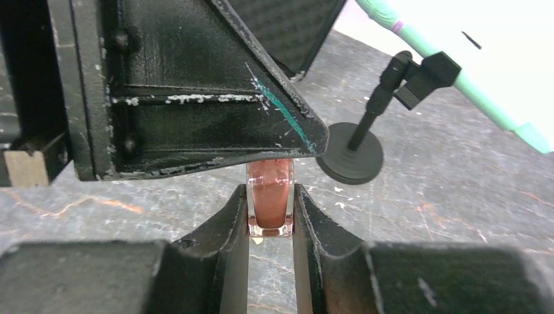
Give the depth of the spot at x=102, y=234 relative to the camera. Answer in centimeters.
From where the picture was taken, the spot at x=102, y=234 is about 35.7 cm away.

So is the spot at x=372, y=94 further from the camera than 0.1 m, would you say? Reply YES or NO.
YES

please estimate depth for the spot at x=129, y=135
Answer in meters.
The spot at x=129, y=135 has a depth from the camera of 0.084 m.

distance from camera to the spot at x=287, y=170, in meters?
The spot at x=287, y=170 appears at a camera distance of 0.119 m.

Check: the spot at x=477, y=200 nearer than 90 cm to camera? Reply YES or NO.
YES

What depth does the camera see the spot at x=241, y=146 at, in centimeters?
The spot at x=241, y=146 is at a depth of 10.6 cm.

